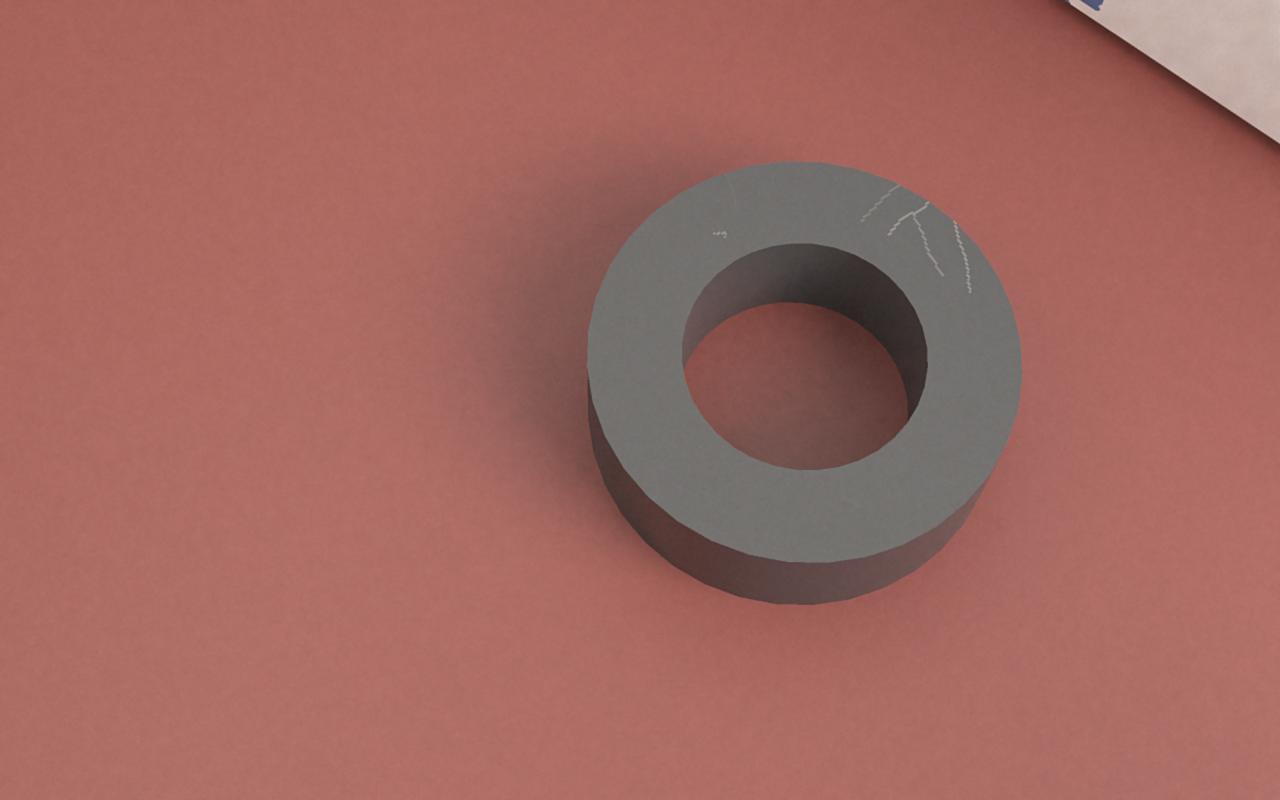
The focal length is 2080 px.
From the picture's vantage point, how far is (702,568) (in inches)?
10.72

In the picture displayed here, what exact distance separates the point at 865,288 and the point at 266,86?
0.307ft

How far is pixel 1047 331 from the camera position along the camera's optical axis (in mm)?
292

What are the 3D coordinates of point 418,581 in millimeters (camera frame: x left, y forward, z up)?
(30, 277, -24)

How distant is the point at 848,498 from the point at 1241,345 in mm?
68

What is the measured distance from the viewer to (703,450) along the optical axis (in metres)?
0.264

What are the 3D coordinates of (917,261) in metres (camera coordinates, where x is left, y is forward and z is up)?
(-0.037, 0.275, 0.018)

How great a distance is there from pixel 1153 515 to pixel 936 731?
0.043 m

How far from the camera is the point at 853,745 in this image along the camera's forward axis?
0.886 ft

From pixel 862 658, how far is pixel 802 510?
2.5cm

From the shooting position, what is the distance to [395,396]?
0.287 meters

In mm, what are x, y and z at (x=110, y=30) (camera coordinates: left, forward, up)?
(78, 308, 55)

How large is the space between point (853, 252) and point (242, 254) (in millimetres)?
87

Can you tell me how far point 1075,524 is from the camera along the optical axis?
0.282 metres

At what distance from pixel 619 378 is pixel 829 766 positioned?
57 millimetres

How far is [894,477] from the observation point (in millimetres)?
264

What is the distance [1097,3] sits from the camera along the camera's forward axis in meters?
0.303

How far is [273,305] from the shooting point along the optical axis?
0.292 metres
